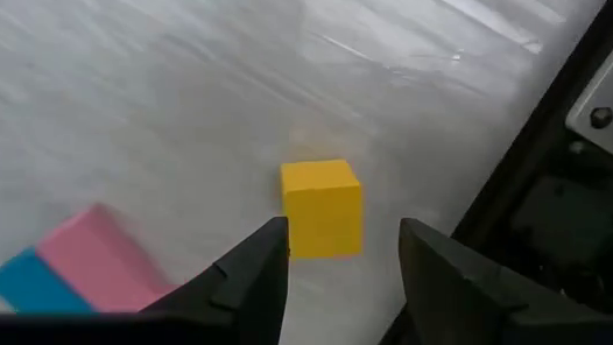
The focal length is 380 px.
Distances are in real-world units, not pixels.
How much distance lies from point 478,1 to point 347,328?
17.7 cm

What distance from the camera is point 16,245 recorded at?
0.176 m

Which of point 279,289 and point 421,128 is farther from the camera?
point 421,128

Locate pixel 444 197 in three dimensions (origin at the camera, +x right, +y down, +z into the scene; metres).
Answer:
(0.069, 0.013, 0.191)

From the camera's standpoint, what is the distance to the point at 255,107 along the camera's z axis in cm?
16.5

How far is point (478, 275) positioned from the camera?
0.233 ft

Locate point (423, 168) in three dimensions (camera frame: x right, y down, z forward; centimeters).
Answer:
(5.7, -0.2, 18.5)

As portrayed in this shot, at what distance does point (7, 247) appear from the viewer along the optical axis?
0.577ft

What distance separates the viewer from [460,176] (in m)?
0.188

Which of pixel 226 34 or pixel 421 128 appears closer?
pixel 226 34

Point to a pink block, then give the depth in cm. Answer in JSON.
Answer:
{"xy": [99, 258], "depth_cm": 16.3}

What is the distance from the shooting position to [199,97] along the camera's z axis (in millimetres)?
161

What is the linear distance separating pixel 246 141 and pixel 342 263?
3.23 inches

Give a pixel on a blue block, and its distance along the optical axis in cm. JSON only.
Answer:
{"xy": [32, 284], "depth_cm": 16.1}

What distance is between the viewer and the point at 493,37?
0.165 m

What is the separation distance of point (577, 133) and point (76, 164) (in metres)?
0.207

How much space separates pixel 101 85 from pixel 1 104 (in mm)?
40

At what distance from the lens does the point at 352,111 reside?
0.170 metres

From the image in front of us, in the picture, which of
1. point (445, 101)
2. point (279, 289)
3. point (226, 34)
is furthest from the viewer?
point (445, 101)
